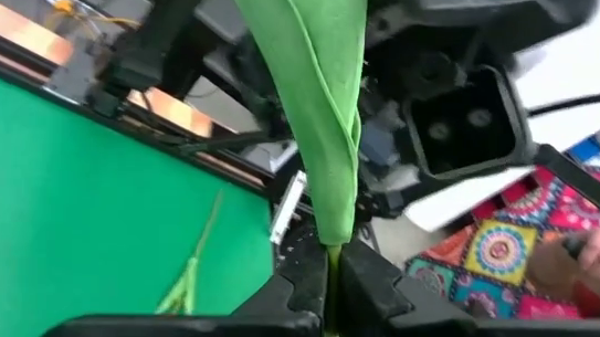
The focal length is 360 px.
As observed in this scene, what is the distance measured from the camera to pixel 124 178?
56.6cm

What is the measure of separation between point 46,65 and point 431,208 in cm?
240.3

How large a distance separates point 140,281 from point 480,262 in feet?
4.649

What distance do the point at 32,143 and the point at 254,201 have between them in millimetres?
393

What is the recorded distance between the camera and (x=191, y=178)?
66.7cm

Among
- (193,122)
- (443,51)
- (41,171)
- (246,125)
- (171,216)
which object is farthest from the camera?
(246,125)

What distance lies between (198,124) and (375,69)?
0.640 m

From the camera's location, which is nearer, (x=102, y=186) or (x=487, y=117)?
(x=487, y=117)

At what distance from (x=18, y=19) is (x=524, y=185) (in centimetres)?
268.6

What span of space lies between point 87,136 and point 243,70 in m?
0.490

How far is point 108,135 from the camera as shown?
59.9 cm

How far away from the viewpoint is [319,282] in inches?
2.78

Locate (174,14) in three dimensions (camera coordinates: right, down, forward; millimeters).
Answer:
(-172, -209, 488)

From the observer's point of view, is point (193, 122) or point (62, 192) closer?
point (62, 192)

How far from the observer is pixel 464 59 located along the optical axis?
0.153 metres

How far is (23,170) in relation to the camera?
467 mm

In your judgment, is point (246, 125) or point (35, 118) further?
point (246, 125)

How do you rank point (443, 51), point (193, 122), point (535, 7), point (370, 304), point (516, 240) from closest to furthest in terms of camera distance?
point (370, 304), point (535, 7), point (443, 51), point (193, 122), point (516, 240)

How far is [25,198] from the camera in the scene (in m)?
0.448

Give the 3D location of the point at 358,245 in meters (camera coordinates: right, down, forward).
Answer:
(0.015, 0.020, 0.091)

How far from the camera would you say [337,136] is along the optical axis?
0.085m

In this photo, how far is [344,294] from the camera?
0.082 meters

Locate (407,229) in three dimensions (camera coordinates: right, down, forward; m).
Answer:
(0.721, 0.410, 2.406)
